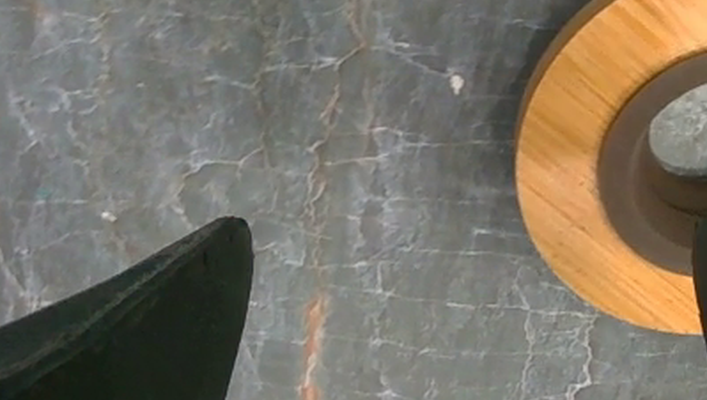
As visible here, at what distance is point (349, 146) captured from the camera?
0.208 m

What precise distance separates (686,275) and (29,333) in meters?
0.147

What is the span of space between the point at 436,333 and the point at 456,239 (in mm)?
34

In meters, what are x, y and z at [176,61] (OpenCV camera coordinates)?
(-0.044, -0.036, 0.203)

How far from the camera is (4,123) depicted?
0.220 m

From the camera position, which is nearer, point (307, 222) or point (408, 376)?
point (307, 222)

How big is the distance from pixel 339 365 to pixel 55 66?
118mm

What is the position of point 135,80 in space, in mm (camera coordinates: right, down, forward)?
(-55, -31, 208)

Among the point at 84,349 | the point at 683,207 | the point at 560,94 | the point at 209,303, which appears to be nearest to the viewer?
the point at 84,349

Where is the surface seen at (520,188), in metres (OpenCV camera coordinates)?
(0.040, -0.003, 0.179)

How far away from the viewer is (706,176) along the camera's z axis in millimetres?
195

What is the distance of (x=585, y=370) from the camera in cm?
23.5

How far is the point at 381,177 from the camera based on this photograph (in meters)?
0.211

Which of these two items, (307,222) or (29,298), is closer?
(307,222)

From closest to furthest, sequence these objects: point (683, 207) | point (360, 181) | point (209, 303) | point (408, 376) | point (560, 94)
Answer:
point (209, 303) < point (560, 94) < point (683, 207) < point (360, 181) < point (408, 376)

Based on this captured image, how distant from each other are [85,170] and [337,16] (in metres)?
0.085

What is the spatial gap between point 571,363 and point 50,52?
0.561ft

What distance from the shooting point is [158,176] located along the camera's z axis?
0.221 m

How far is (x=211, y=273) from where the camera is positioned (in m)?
0.132

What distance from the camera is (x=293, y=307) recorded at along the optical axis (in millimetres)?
238

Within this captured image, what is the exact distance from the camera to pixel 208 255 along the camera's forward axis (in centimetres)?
13.0

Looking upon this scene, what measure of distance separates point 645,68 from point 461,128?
0.179 feet

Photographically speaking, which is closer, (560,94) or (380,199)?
(560,94)
